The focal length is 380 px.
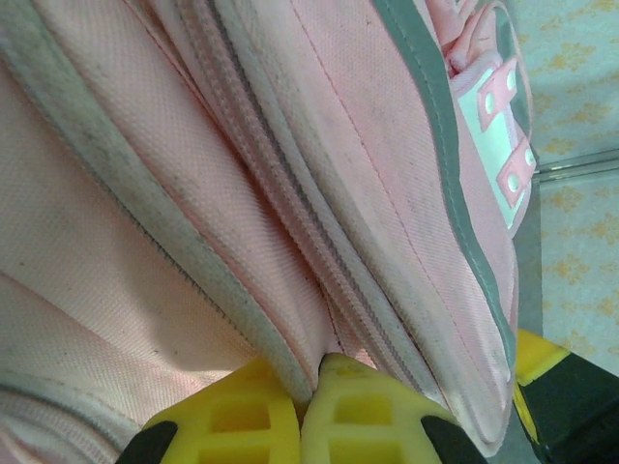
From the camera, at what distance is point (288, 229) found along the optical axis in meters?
0.075

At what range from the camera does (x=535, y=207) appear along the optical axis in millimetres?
781

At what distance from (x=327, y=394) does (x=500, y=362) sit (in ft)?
0.239

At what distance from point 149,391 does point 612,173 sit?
87.0 centimetres

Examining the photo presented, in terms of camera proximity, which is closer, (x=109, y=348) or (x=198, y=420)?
(x=198, y=420)

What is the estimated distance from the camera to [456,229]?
103mm

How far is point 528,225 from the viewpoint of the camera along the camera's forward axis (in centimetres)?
65.0

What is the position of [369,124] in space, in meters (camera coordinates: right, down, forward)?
(0.014, -0.024, 0.084)

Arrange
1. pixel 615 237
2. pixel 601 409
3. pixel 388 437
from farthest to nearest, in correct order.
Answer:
pixel 615 237, pixel 601 409, pixel 388 437

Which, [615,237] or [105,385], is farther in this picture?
[615,237]

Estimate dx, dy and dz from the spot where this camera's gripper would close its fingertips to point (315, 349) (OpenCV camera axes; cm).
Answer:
(0.1, -1.1, -1.5)

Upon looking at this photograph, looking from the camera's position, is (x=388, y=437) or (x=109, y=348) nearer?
(x=388, y=437)

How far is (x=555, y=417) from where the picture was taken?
0.204 meters

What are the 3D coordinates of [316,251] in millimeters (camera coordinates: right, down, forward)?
(2, 4, 76)

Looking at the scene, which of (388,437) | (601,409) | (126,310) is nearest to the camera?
(388,437)

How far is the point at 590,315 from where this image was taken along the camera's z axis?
0.655 metres

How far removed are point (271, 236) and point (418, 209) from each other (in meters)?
0.041

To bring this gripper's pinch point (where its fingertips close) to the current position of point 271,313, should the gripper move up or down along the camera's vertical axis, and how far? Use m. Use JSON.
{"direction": "up", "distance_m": 0.020}

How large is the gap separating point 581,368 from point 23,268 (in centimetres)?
26.1

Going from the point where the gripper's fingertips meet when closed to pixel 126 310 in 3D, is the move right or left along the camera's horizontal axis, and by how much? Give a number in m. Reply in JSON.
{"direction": "left", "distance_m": 0.040}

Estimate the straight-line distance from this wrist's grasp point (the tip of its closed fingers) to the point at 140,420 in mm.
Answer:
44

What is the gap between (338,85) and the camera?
0.078m

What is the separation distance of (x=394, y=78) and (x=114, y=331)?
8.6cm

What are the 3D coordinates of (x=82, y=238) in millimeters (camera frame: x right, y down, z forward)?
(-43, 1, 74)

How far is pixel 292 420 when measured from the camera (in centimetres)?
6.2

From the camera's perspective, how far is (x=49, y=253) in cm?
7.3

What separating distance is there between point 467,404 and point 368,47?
9.5 centimetres
